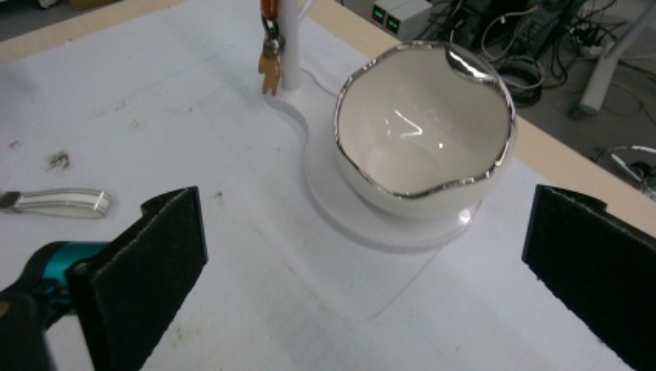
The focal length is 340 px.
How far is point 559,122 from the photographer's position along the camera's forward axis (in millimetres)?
1269

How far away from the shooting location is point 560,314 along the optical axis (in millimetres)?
255

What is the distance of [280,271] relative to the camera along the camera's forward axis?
0.263m

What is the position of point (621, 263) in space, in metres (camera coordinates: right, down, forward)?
(0.059, 0.016, 0.067)

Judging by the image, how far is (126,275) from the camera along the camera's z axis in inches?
2.43

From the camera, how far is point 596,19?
5.150ft

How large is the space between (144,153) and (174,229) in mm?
281

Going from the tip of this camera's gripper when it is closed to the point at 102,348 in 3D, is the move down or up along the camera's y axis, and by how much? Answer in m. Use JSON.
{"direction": "down", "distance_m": 0.021}

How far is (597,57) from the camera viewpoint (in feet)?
4.817

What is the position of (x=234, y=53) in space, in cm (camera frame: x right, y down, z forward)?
(-11.4, -16.1, 40.8)

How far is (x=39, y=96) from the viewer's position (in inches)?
13.94

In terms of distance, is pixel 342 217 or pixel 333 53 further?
pixel 333 53

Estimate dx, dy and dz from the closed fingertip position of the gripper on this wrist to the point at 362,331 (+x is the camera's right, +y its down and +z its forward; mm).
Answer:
(16, 99, 129)

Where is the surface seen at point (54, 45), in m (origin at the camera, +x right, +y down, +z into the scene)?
(-0.345, -0.176, 0.422)

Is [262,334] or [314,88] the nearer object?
[262,334]

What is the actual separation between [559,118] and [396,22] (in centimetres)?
73.8

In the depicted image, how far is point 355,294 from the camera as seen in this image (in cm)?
25.6

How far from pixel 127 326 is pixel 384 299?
218 millimetres

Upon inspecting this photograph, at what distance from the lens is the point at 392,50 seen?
261 millimetres

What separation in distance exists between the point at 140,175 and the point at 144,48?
7.61 inches

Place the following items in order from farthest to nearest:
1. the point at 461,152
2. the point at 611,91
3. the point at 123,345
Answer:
the point at 611,91
the point at 461,152
the point at 123,345

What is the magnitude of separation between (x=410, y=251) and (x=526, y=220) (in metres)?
0.116

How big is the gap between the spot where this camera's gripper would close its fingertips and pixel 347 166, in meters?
0.135

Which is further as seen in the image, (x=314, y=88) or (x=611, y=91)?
(x=611, y=91)

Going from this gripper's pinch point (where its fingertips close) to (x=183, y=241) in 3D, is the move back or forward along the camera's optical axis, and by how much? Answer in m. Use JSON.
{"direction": "back", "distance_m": 0.031}

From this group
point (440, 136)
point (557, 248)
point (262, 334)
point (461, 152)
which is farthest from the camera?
point (440, 136)

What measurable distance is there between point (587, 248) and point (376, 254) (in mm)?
206
